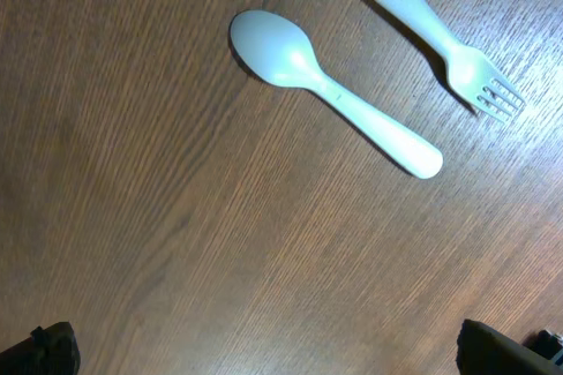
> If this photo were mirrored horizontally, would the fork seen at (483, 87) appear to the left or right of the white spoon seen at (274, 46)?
left
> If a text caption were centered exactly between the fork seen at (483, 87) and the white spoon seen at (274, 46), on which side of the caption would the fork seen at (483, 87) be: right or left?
right
